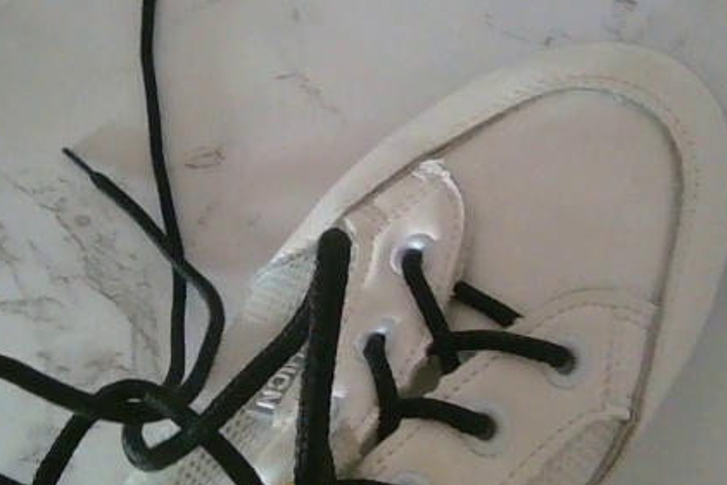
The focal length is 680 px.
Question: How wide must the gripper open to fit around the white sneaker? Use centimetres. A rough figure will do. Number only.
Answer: 8

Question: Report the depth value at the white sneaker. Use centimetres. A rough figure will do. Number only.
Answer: 13

